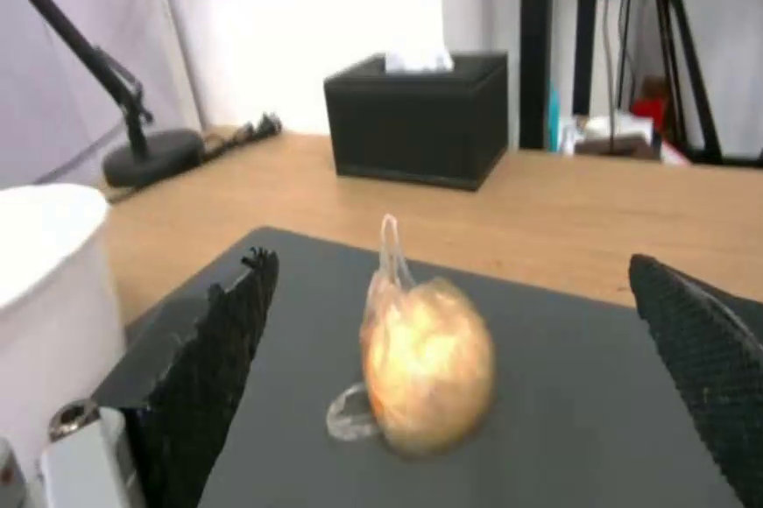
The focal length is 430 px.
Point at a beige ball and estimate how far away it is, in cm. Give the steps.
Pixel: (427, 348)
Edge pixels: (367, 385), (493, 348)
Size in the image = sqrt((493 - 367)^2 + (385 - 348)^2) = 131 px
Real size: about 7.4 cm
Depth = focal length * real size / size in the image = 430 * 7.4 / 131 = 24.3 cm
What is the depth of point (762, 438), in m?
0.079
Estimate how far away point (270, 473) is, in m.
0.247
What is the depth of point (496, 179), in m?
0.507
